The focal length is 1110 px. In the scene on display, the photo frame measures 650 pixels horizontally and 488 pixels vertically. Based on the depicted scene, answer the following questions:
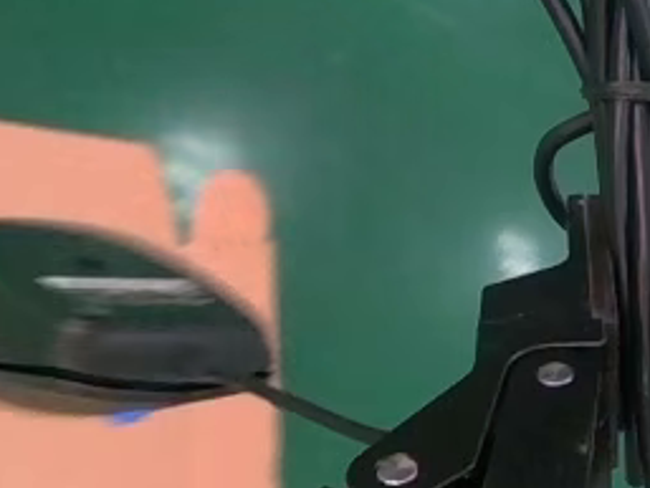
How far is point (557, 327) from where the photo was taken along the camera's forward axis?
0.123m

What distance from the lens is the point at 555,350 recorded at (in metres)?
0.119

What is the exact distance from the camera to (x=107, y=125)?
654 millimetres

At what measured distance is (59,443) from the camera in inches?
20.81

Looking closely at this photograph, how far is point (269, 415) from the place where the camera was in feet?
1.996

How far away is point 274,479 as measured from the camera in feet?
1.987
